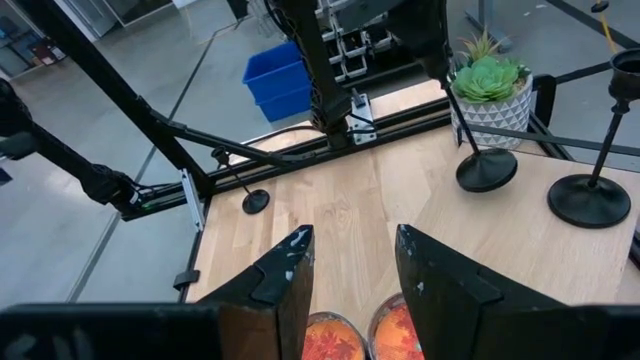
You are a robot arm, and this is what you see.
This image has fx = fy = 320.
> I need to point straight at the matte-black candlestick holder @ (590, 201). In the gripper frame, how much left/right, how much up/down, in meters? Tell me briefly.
Go 0.270 m to the right and 0.079 m down.
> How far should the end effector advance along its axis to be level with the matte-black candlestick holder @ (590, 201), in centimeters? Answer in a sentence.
Projected onto the approach axis, the distance from the fingertips to the matte-black candlestick holder @ (590, 201) comes to 21.0 cm.
